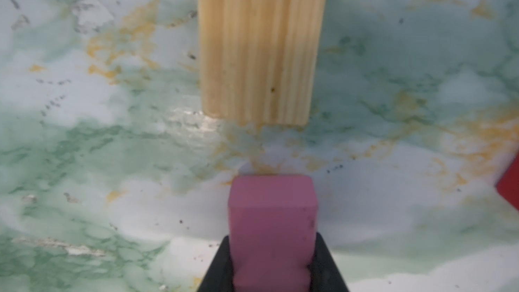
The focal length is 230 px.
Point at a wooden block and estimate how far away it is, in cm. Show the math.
Location: (261, 19)
Edge pixels: (198, 17), (322, 17)
Apparent size = 322 - 198 = 124 px
Actual size ≈ 2.9 cm
Depth = focal length × actual size / apparent size = 230 × 2.9 / 124 = 5.4 cm
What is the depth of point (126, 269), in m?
0.113
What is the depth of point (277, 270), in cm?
7.6
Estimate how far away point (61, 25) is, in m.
0.072
